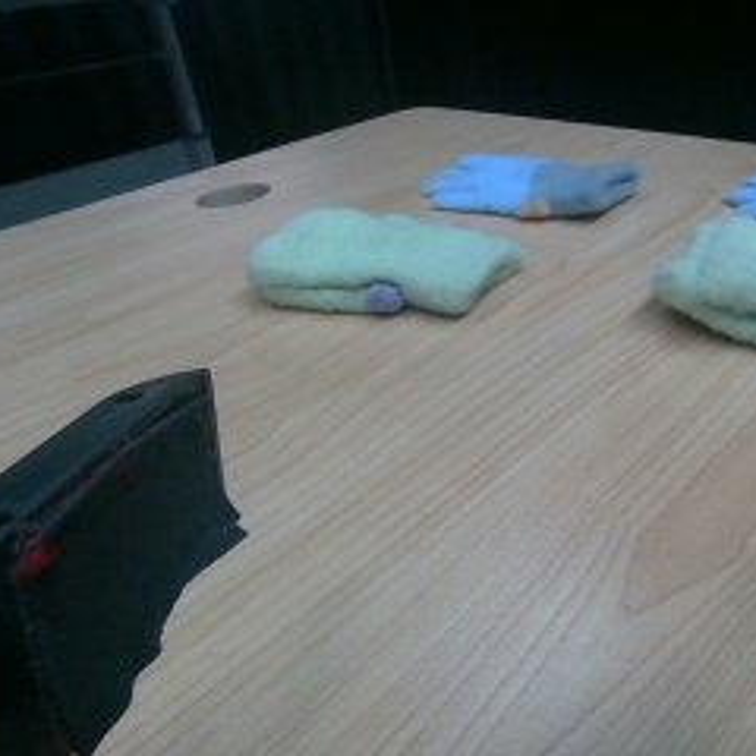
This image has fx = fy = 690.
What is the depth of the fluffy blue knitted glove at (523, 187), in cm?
41.9
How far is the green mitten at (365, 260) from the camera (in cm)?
30.8
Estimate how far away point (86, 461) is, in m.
0.07
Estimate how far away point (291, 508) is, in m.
0.20
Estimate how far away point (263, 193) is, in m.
0.46
